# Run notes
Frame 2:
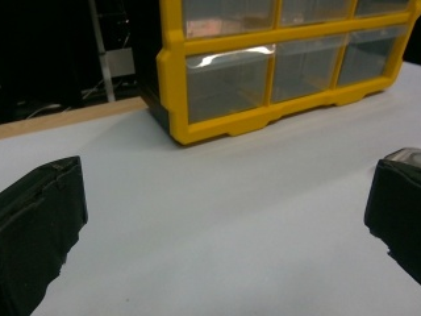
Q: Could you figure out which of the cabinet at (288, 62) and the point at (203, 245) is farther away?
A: cabinet at (288, 62)
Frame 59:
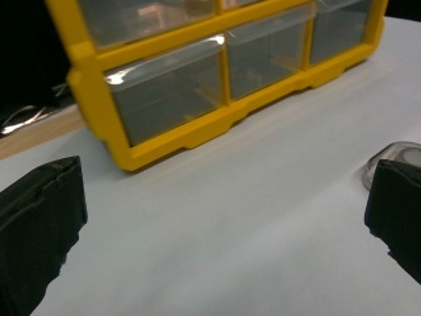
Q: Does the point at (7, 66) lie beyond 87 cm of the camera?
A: Yes.
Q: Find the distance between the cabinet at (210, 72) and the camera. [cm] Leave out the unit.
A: 28.8
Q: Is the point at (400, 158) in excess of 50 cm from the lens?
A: No.
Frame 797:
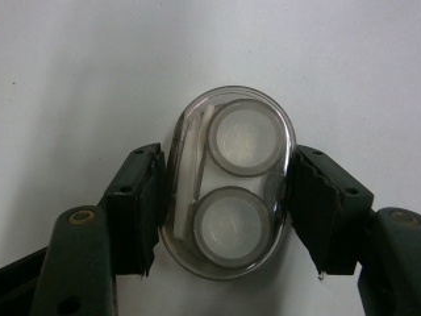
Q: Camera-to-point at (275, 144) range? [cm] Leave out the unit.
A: 8.7
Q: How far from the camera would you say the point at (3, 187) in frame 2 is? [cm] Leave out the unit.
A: 28.4
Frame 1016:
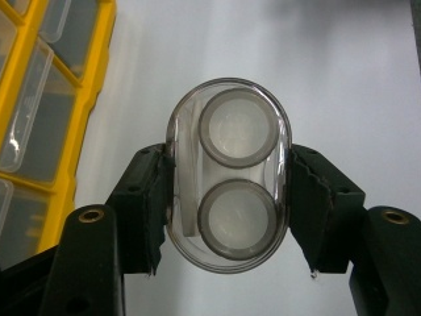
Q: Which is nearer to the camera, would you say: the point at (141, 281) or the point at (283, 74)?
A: point at (141, 281)
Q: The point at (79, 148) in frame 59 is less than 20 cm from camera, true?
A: No.
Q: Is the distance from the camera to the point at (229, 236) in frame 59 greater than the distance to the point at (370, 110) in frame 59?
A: No.
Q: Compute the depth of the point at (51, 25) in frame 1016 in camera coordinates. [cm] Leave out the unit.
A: 24.9
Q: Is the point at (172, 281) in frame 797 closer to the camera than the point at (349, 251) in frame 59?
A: Yes.
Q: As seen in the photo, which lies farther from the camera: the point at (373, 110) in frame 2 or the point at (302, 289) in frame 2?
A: point at (373, 110) in frame 2
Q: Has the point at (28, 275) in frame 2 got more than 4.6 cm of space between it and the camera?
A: Yes.
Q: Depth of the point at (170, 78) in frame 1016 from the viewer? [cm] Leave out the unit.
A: 34.1
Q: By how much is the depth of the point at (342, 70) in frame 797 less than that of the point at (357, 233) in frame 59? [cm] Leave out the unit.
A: 10.2
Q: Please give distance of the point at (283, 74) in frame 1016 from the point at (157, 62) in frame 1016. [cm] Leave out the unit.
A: 15.2
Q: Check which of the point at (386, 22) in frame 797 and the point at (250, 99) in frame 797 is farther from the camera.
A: point at (386, 22) in frame 797
